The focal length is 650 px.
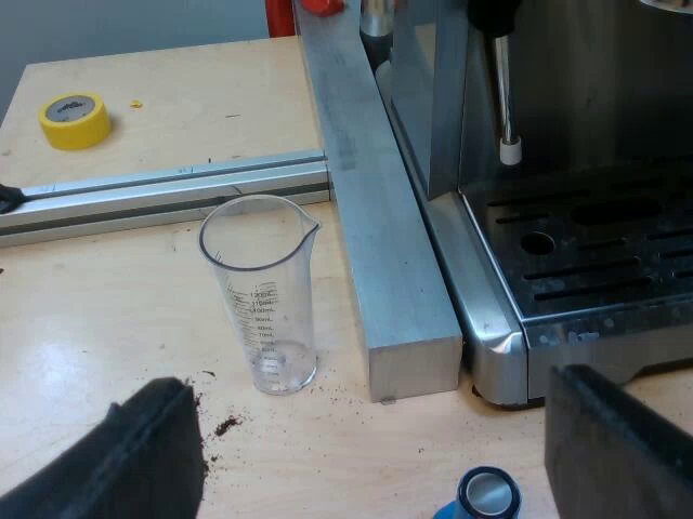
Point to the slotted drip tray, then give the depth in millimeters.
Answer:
(606,254), 376 millimeters

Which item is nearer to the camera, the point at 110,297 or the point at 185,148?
the point at 110,297

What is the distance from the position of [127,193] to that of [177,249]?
0.187ft

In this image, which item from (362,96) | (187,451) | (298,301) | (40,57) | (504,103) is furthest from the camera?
(40,57)

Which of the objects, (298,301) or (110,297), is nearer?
(298,301)

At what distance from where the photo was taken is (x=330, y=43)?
22.88 inches

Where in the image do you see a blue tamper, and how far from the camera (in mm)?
(485,495), 311 mm

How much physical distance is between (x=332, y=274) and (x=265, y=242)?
111 millimetres

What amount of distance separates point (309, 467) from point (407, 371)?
0.07 m

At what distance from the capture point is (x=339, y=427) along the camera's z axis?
0.37m

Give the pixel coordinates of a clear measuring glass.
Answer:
(263, 292)

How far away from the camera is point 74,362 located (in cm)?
41.2

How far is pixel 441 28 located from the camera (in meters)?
0.35

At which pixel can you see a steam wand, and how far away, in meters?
(507, 97), 0.372 meters

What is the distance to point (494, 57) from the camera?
35.4cm

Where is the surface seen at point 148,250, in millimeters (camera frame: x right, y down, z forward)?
(-151, -19, 481)

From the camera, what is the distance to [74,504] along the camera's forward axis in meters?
0.08

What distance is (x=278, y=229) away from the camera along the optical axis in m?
0.34

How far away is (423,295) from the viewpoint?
369mm

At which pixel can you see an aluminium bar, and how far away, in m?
(379, 216), 0.418 m

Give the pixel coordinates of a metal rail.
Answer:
[162, 189]

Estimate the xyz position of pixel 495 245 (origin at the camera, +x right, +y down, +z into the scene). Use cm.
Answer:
(8.2, -1.8, 38.5)

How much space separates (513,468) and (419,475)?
5.0 centimetres
